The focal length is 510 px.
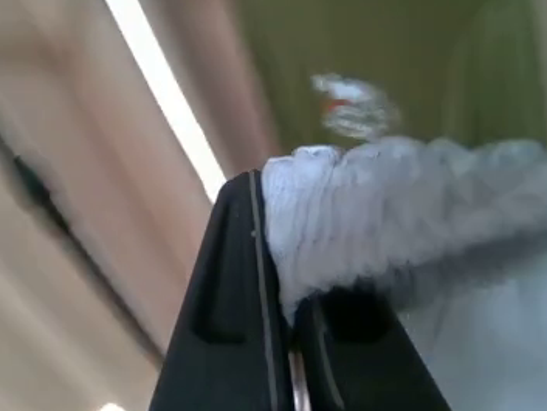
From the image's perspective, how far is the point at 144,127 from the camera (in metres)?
0.731

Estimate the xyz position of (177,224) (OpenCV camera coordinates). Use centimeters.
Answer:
(-17.1, 3.1, 86.9)

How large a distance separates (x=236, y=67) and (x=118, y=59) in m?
0.161

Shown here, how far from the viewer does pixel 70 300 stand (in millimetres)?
948

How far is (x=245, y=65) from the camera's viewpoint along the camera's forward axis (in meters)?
0.710

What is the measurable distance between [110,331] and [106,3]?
26.70 inches

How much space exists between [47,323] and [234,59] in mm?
652

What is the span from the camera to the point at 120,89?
0.691 metres

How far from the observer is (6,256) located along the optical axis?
84.1 centimetres

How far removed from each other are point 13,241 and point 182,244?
291mm

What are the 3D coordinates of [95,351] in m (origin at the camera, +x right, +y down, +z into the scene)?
(-0.384, 0.311, 1.044)

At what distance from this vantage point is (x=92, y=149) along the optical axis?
0.753 m

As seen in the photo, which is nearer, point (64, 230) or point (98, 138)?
point (64, 230)

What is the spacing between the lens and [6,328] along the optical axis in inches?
38.20

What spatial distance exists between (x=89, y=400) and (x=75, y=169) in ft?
2.208

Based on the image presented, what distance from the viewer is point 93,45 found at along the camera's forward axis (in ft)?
2.137

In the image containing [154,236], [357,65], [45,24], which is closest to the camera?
[357,65]

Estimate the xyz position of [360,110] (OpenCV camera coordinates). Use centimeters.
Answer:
(8.1, -9.1, 49.2)

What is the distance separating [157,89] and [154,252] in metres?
0.324

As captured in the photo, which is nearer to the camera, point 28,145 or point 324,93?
point 324,93

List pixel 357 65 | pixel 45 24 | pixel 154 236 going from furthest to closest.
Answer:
pixel 154 236 → pixel 45 24 → pixel 357 65

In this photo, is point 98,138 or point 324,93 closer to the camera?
point 324,93

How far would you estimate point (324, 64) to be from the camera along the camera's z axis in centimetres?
48.9
